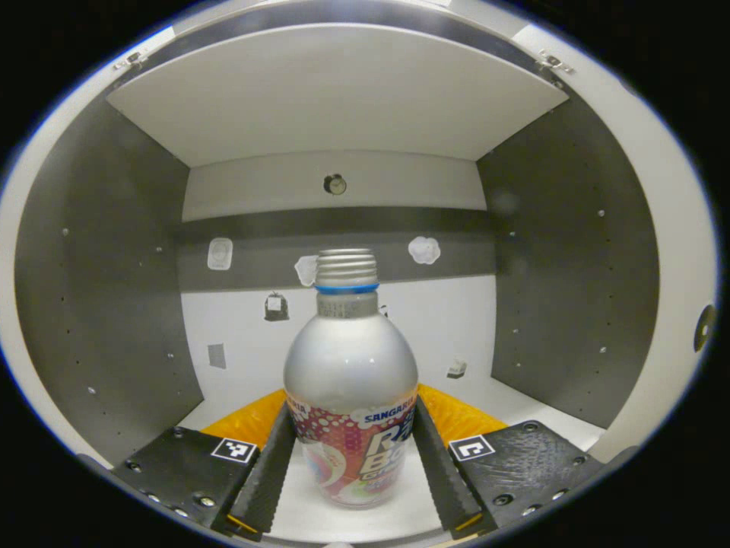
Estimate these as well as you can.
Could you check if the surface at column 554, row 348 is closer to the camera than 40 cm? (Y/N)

Y

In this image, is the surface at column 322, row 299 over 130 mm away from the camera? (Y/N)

N

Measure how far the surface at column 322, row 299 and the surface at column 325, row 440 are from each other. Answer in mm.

73 mm

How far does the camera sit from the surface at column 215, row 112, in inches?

6.8 in

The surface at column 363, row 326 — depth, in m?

0.096 m

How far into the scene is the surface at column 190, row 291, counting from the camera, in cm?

26.7 cm

